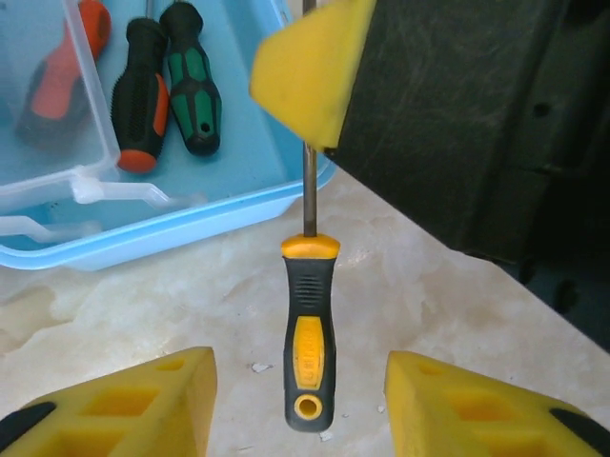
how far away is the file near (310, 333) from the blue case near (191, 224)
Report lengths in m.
approx. 0.080 m
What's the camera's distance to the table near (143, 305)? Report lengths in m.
approx. 0.209 m
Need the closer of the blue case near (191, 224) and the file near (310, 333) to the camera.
the file
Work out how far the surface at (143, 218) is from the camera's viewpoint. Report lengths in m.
approx. 0.218 m
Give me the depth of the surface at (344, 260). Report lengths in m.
approx. 0.243 m
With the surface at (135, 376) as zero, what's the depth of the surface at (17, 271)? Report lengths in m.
approx. 0.124 m
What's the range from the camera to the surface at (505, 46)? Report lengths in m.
approx. 0.066 m
